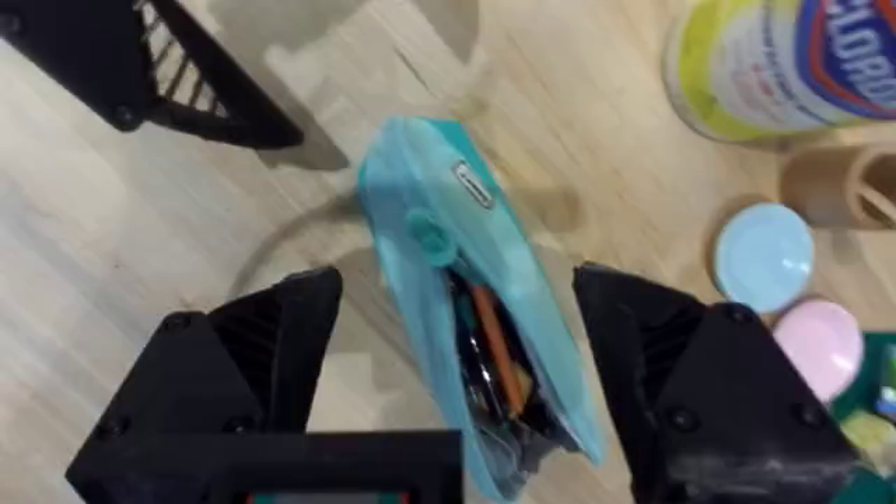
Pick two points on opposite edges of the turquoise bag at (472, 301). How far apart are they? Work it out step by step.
Real span ≈ 22.9 cm
Edge pixels: (392, 119), (542, 457)
Apparent span = sqrt((542 - 392)^2 + (457 - 119)^2) = 370 px
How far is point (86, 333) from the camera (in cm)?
31.9
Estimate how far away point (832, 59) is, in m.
0.239
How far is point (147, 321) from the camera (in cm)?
32.4
